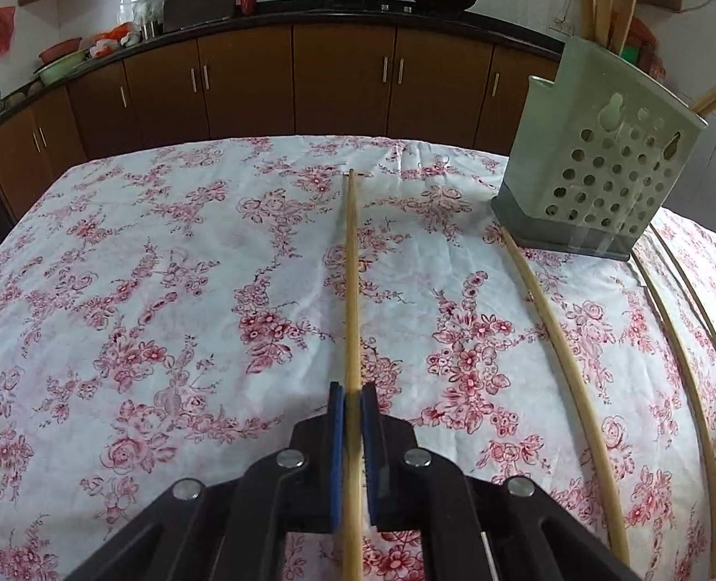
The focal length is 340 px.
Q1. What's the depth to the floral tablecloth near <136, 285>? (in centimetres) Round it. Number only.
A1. 16

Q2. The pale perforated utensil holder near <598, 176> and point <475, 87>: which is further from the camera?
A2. point <475, 87>

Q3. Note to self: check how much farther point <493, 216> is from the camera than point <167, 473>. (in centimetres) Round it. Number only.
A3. 13

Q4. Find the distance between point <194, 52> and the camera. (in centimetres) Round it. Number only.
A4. 95

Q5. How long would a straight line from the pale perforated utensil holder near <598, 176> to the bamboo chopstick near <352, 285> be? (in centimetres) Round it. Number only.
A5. 17

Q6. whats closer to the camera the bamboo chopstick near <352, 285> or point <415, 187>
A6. bamboo chopstick near <352, 285>

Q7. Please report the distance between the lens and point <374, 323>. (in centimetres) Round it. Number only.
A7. 15

